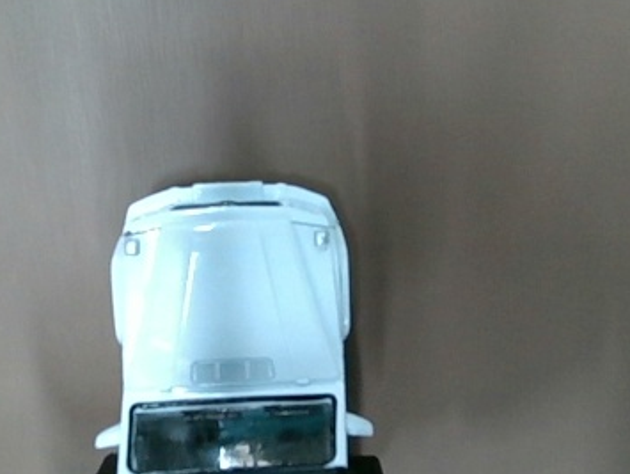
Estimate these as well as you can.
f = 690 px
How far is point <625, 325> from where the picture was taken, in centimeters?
17.9 centimeters from the camera.
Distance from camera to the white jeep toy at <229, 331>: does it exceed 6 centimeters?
Yes.
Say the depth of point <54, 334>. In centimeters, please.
Estimated at 16.7 centimeters.
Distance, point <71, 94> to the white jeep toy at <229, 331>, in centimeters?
Best guess: 6.9 centimeters.
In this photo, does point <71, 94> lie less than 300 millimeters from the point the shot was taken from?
Yes.
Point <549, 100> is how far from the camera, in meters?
0.168 meters from the camera.
